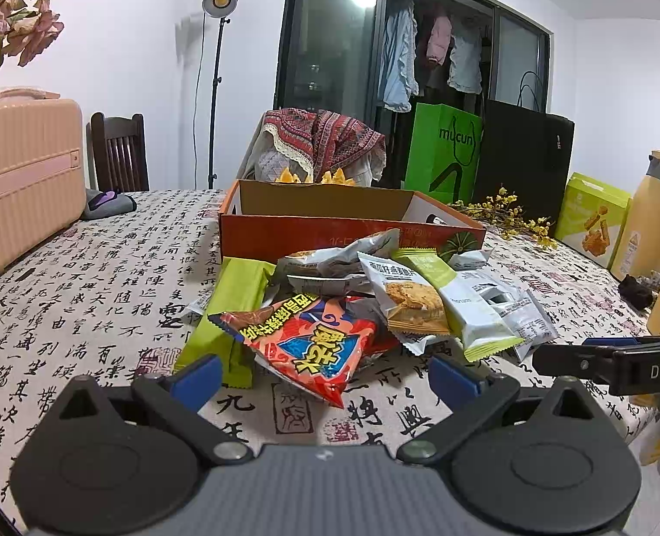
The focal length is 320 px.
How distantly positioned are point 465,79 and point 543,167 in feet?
8.674

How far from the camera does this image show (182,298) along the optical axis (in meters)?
0.294

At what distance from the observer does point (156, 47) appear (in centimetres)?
106.4

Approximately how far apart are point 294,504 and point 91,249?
1.557ft

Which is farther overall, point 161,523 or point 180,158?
point 180,158

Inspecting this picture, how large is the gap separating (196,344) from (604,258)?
0.829 metres

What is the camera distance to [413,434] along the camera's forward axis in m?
0.178

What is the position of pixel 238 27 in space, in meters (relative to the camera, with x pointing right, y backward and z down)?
(-0.530, -1.465, -1.421)

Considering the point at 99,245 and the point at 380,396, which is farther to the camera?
the point at 99,245

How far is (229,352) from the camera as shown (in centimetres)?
20.0

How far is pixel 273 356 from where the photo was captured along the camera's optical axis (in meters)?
0.187

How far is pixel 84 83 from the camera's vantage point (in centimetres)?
59.0

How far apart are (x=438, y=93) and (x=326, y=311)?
3284mm

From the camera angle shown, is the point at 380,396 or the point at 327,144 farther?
the point at 327,144

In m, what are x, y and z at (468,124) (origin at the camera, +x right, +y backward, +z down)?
(0.348, -0.705, -0.362)

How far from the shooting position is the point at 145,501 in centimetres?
3.7

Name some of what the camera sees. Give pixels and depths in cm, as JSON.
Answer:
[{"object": "red chili packet", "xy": [311, 343], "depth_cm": 20.6}]

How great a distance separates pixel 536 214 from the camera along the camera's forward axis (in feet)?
2.367
